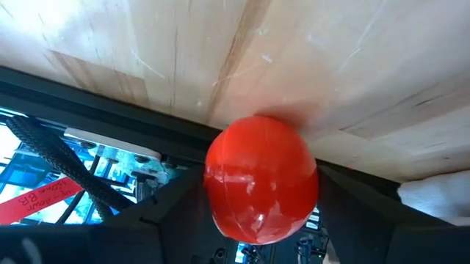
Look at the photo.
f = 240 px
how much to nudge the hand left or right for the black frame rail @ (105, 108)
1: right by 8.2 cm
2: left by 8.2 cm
2
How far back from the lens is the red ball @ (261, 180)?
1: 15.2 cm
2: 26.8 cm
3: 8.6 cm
3
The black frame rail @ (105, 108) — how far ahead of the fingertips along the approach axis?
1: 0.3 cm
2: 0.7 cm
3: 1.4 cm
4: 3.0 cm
4
